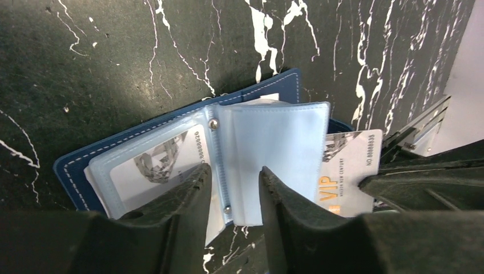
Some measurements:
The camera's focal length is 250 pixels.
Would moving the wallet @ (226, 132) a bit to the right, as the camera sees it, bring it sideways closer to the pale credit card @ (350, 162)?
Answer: yes
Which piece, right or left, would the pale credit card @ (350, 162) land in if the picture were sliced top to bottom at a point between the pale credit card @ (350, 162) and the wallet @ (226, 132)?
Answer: right
